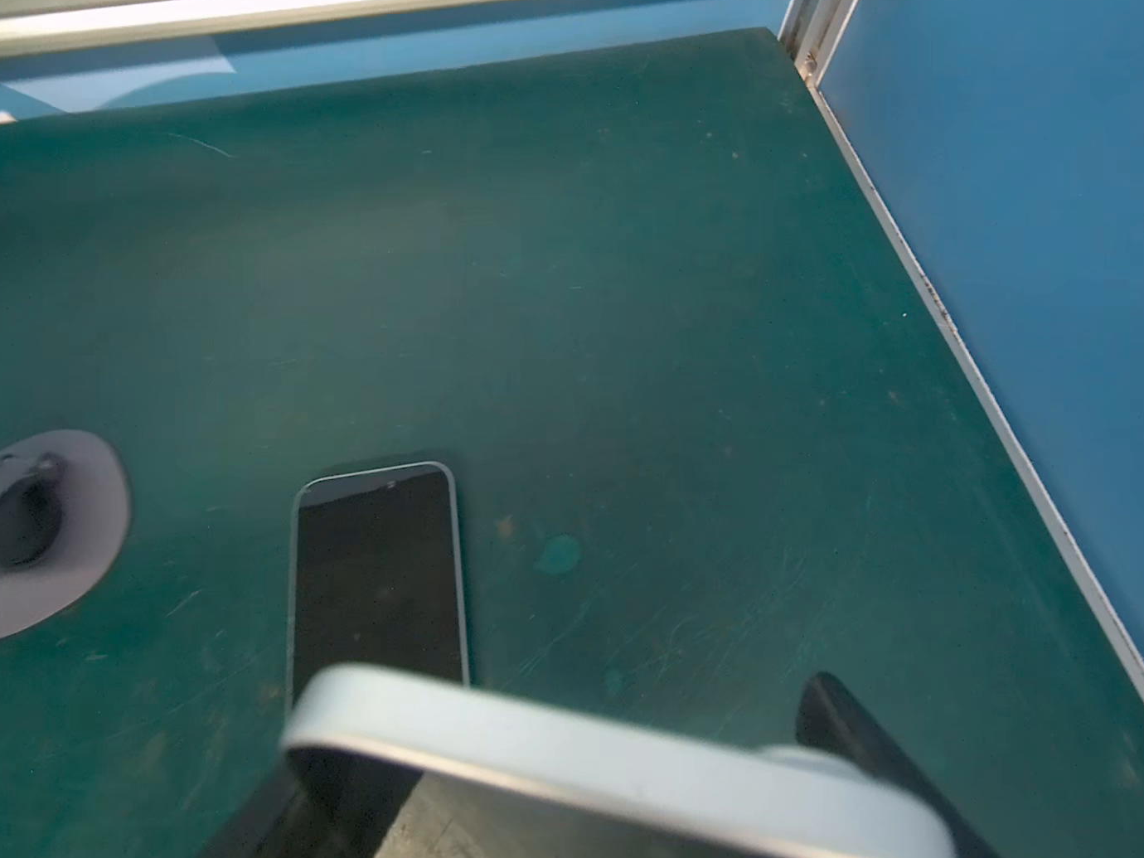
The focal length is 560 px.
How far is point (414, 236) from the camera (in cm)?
32.4
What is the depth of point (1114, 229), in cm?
27.2
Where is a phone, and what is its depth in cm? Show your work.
Pixel: (376, 550)
Endpoints: (293, 584), (460, 572)
Size in the image = sqrt((460 - 293)**2 + (584 - 572)**2) = 167 px
Actual size ~ 7.3 cm
Depth = focal length * actual size / size in the image = 560 * 7.3 / 167 = 24.5 cm
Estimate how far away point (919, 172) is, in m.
0.37
